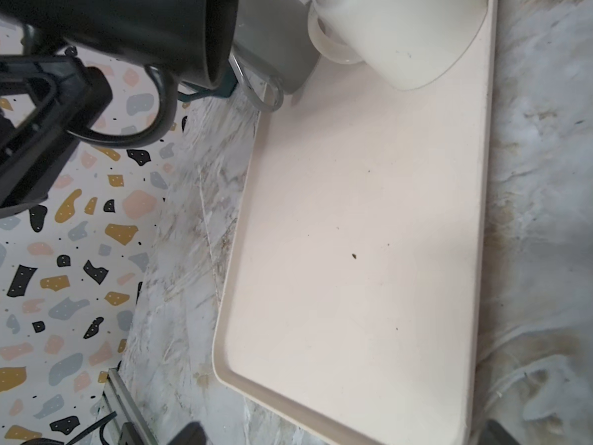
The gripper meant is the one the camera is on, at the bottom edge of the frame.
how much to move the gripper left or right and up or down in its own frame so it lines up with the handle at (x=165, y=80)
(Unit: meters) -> 0.091 m to the left and 0.083 m up
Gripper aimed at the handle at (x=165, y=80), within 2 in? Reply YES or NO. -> NO
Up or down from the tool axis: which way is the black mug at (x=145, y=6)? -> up
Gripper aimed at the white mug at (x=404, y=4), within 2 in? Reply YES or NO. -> NO
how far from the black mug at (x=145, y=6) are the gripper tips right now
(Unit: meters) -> approximately 0.175 m
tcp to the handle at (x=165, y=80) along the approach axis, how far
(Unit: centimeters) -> approximately 12.2 cm
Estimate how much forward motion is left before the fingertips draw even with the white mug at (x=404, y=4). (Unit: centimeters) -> approximately 15.5 cm
